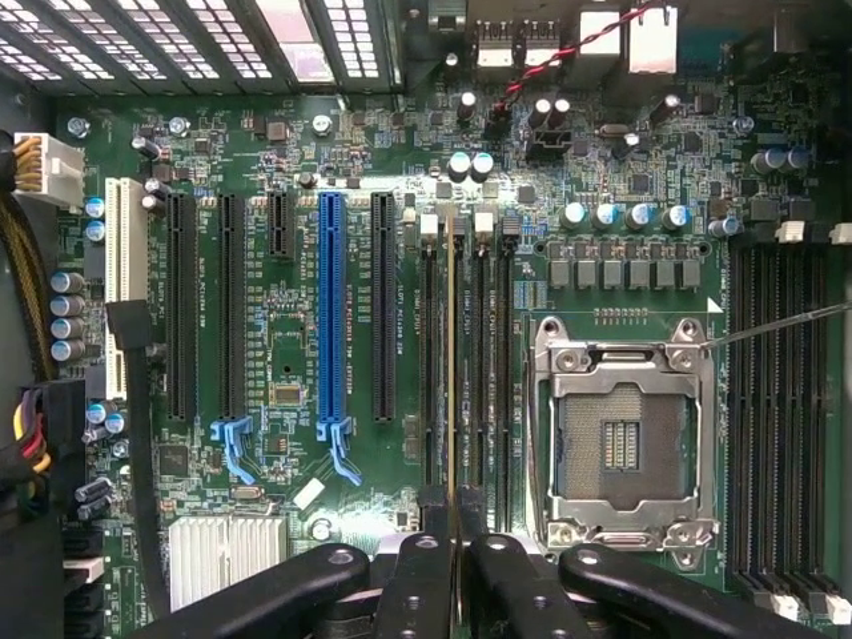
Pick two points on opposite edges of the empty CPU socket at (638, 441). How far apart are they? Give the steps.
Real span ≈ 6.8 cm
Edge pixels: (548, 444), (713, 440)
Span in pixels = sqrt((713 - 548)^2 + (444 - 440)^2) = 165 px
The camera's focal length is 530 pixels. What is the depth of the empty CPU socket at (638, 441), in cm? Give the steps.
Depth = focal length * real span / span in pixels = 530 * 6.8 / 165 = 21.8 cm
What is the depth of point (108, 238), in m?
0.199
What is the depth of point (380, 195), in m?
0.203
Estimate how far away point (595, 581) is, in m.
0.095
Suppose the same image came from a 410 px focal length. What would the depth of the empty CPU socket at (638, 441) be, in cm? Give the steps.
Depth = focal length * real span / span in pixels = 410 * 6.8 / 165 = 16.9 cm
